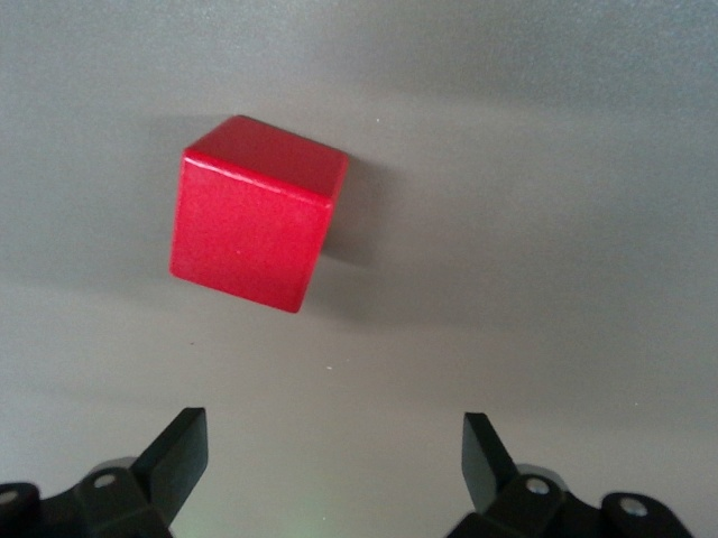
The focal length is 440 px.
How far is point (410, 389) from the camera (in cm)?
25.7
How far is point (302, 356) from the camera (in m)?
0.249
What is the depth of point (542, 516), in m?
0.094
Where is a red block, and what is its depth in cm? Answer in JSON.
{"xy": [260, 185], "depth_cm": 14.5}
